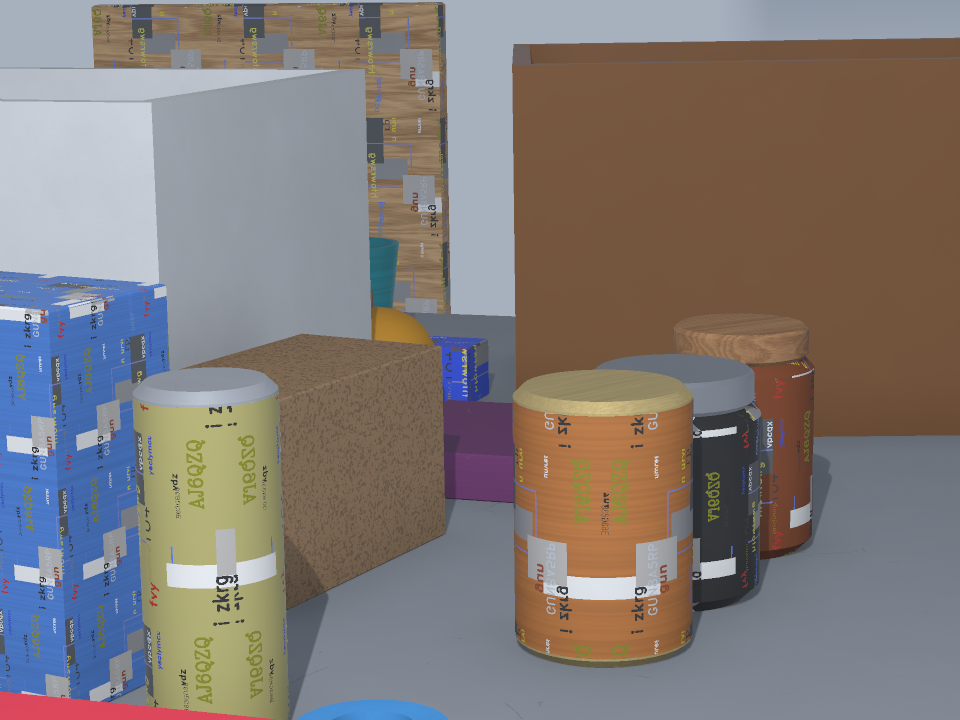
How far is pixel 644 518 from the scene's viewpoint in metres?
0.860

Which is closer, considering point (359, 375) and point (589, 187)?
point (359, 375)

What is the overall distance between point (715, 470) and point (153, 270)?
0.901ft

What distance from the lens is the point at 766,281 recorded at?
4.119 feet

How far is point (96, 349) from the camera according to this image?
817mm

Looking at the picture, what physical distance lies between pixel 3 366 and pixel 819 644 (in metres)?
0.352

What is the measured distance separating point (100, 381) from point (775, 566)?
0.352 m

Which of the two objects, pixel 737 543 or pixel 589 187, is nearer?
pixel 737 543

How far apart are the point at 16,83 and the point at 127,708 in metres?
0.844

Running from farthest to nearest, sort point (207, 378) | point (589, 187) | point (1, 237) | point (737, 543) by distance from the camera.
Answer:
point (589, 187)
point (1, 237)
point (737, 543)
point (207, 378)

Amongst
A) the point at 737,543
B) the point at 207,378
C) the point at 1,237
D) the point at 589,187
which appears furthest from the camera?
the point at 589,187

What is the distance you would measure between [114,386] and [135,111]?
0.197 metres

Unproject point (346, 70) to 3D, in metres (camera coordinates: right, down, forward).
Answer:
(-0.075, -0.162, 1.207)

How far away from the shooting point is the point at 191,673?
78.1 centimetres

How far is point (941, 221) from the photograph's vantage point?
4.091ft

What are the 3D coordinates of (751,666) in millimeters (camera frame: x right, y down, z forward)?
(110, 124, 872)

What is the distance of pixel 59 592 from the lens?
0.813m

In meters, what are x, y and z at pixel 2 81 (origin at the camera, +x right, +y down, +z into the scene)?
(-0.284, -0.166, 1.283)

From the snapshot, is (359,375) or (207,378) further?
(359,375)

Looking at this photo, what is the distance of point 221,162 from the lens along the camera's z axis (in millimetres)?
1050

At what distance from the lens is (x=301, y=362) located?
1018 mm

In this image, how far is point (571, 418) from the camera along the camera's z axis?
0.852 metres

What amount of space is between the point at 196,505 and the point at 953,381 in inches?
24.61
